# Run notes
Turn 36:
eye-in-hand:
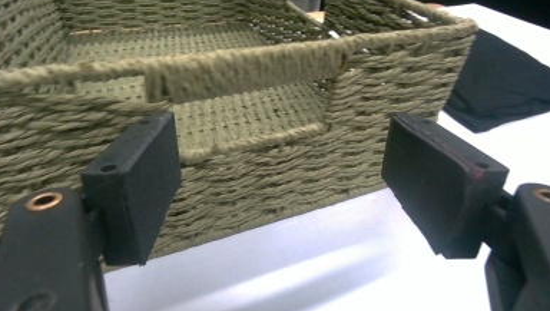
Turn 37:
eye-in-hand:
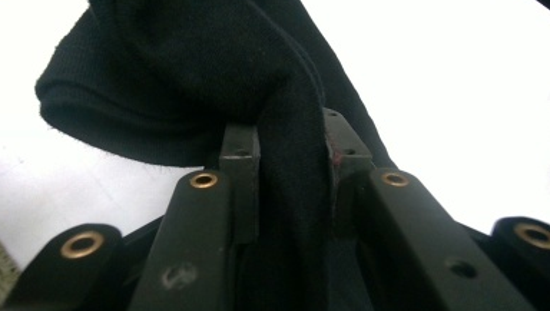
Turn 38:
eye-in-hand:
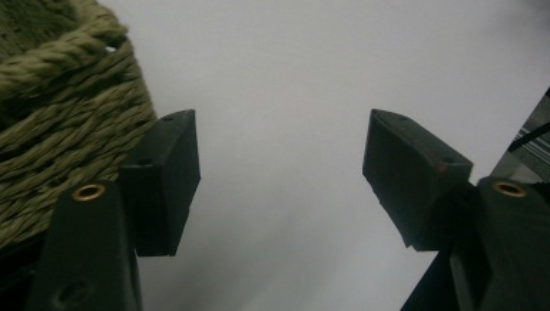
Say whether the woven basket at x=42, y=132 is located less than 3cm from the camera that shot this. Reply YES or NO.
NO
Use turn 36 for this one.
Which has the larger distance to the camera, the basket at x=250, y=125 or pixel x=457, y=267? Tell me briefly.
That's the basket at x=250, y=125.
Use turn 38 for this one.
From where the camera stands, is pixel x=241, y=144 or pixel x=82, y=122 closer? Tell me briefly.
Closer: pixel x=82, y=122
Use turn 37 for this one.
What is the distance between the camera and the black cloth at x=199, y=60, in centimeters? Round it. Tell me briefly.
Approximately 10cm.
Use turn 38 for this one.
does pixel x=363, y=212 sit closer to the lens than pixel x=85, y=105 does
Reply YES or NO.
NO
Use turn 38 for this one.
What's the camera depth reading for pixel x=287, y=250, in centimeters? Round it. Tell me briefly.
Pixel x=287, y=250 sits about 17cm away.
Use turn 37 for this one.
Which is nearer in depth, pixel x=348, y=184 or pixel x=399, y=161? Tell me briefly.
Pixel x=348, y=184, by the look of it.
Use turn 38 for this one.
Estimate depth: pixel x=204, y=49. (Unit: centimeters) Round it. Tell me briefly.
It's roughly 23cm from the lens.
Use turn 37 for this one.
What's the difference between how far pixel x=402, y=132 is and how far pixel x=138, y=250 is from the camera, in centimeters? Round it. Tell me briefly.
Something like 20cm.
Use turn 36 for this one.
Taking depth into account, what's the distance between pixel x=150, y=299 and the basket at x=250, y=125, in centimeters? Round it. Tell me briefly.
Somewhere around 16cm.
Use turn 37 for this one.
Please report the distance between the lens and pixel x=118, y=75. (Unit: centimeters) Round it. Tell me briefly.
Roughly 10cm from the viewpoint.
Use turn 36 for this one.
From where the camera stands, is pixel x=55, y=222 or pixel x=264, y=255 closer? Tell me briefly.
The nearer one is pixel x=55, y=222.
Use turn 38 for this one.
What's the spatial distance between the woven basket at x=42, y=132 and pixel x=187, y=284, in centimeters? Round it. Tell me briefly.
About 10cm, straight-line.
